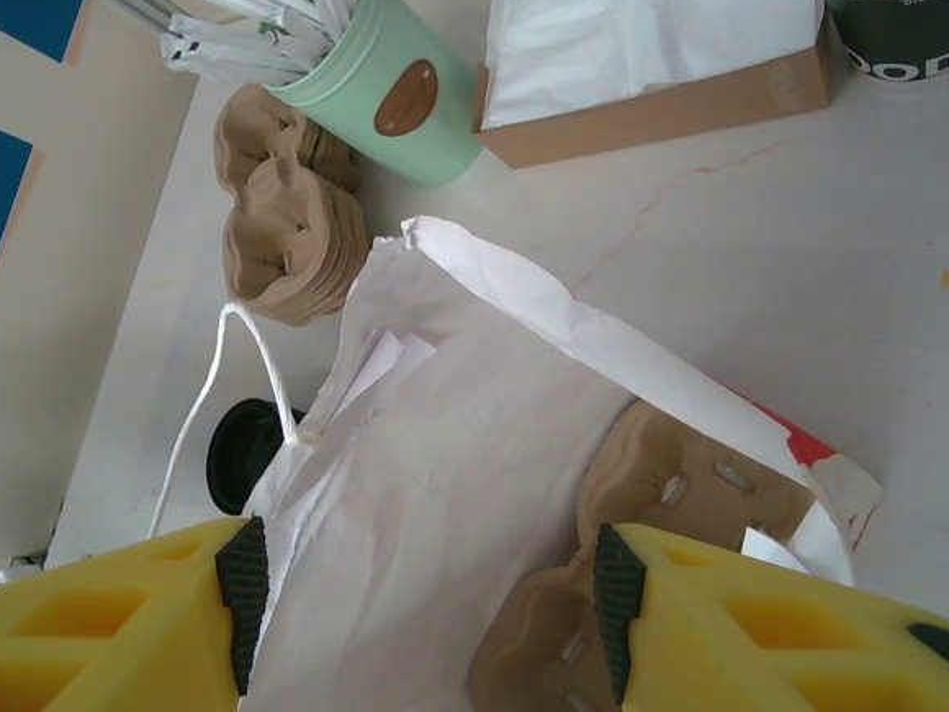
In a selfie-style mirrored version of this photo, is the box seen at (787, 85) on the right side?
no
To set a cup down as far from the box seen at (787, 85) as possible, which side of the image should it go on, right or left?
left
